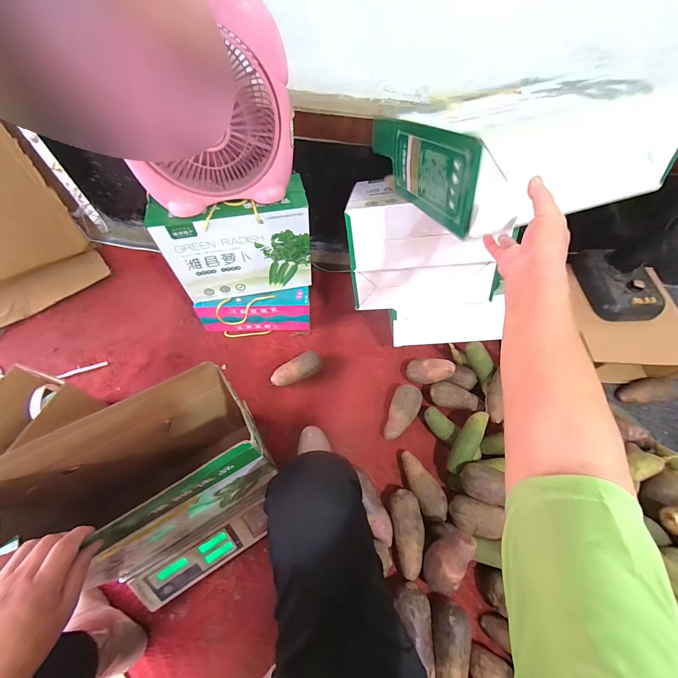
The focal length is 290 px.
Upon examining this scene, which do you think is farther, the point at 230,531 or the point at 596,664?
the point at 230,531

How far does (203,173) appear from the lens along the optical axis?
60.9 cm

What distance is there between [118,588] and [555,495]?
897 millimetres

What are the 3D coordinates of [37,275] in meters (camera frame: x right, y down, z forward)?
(-1.008, -0.214, 0.970)

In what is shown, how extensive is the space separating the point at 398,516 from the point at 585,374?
23.38 inches

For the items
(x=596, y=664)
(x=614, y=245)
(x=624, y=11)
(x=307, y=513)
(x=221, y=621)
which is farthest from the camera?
(x=614, y=245)

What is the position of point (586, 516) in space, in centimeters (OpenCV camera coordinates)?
(16.1, 11.6, 19.0)

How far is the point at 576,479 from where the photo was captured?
0.683 feet

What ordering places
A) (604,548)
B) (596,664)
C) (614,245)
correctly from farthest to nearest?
(614,245), (604,548), (596,664)

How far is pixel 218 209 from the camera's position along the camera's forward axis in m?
0.671

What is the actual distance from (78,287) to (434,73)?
51.53 inches

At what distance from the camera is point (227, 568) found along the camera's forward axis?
0.656 meters

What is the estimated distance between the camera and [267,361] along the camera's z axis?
35.52 inches

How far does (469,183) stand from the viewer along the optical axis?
404mm

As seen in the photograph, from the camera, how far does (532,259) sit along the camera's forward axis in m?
0.305

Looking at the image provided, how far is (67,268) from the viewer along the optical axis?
1.022 m

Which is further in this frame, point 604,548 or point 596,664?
point 604,548

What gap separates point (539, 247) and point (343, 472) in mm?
333

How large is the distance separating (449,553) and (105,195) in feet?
4.905

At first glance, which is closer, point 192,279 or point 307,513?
point 307,513

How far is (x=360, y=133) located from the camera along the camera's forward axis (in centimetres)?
82.9

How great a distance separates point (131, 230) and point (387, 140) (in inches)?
41.50

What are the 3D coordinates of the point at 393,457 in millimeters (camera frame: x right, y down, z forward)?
(149, 324, 790)
